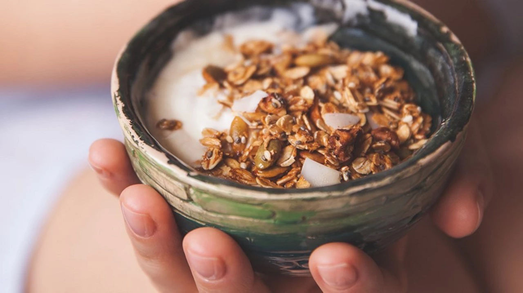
Where along the depth axis is the coconut flake at pixel 319,174, counting from the camera?
A. 4.4 in B. 9.4 in

B

